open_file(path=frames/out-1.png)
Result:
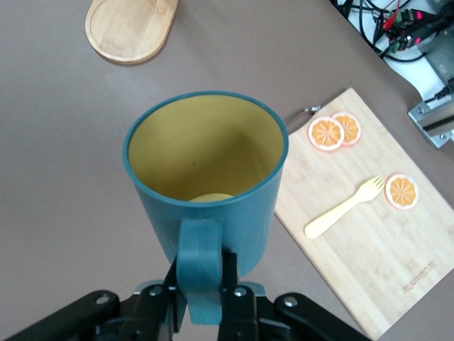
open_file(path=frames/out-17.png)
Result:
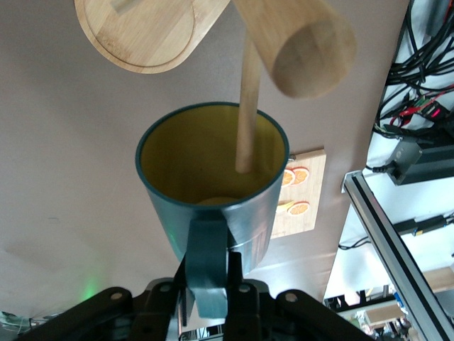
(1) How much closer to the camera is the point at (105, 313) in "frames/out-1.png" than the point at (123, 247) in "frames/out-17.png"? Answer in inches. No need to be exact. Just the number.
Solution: 25
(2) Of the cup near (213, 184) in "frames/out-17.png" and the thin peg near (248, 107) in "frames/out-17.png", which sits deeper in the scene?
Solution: cup
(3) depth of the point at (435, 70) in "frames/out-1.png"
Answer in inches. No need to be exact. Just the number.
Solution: 22
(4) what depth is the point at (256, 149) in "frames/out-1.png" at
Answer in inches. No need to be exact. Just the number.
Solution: 7
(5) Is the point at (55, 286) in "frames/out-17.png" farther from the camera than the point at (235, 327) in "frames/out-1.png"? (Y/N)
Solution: Y
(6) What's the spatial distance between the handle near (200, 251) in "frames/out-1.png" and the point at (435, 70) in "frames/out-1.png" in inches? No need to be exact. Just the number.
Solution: 25
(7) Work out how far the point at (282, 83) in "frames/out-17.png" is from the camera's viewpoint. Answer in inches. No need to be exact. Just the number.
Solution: 4
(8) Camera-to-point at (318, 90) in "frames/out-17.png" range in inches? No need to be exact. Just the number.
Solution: 4
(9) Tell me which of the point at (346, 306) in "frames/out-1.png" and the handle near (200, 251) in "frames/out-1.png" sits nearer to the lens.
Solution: handle near (200, 251) in "frames/out-1.png"
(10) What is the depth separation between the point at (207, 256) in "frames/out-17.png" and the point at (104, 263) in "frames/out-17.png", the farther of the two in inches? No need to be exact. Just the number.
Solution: 26
